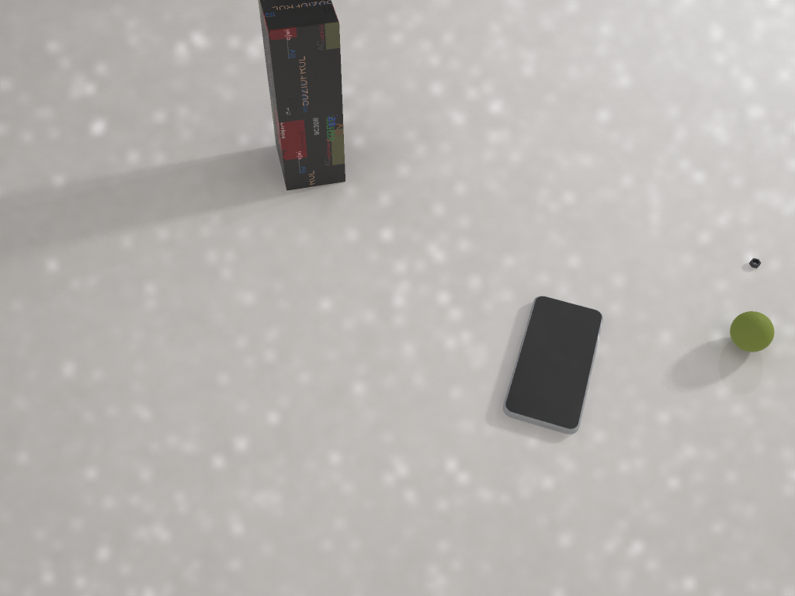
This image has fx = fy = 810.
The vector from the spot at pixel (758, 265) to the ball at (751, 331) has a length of 12.4 centimeters.
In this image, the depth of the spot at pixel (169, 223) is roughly 89.1 centimeters.
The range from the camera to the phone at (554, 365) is 77.4 centimeters.
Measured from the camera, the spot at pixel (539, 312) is 81.3 centimeters away.
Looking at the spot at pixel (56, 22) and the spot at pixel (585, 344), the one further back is the spot at pixel (56, 22).
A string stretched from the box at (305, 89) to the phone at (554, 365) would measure 37.3 centimeters.
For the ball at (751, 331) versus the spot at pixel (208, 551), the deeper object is the ball at (751, 331).
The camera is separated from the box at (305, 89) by 82.6 centimeters.
